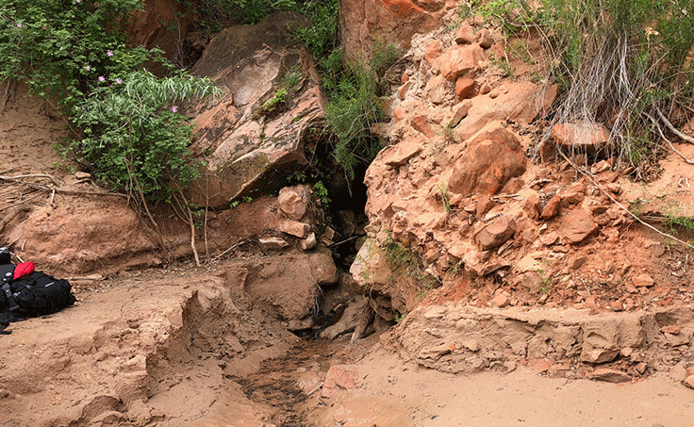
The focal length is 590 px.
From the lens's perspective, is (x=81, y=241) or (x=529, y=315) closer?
(x=529, y=315)

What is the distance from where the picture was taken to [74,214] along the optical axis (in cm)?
654

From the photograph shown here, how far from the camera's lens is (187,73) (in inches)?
290

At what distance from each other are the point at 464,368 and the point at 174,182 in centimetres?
439

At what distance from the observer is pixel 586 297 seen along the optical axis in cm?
390

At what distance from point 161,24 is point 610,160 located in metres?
6.29

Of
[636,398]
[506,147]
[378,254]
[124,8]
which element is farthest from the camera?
[124,8]

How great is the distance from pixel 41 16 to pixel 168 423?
4.72 meters

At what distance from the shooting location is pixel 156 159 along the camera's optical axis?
22.3ft

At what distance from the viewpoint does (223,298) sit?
20.3 ft

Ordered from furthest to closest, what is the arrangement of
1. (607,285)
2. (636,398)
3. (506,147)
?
(506,147), (607,285), (636,398)

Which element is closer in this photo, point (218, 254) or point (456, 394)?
point (456, 394)

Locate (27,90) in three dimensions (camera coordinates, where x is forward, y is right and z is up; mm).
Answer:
(7139, -3835, 1475)

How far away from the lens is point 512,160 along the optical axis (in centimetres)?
462

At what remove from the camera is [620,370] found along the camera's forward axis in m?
3.44

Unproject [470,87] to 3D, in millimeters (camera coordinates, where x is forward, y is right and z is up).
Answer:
(5404, 1149, 1170)

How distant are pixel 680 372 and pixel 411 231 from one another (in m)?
2.32

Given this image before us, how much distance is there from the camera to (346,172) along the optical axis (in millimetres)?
7575

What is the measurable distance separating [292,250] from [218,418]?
9.80ft

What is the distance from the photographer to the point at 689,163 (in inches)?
158

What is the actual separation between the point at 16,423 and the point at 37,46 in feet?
14.2

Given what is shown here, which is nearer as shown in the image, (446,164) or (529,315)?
(529,315)

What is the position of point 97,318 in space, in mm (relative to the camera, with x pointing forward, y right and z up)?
(4878, -2044, -858)
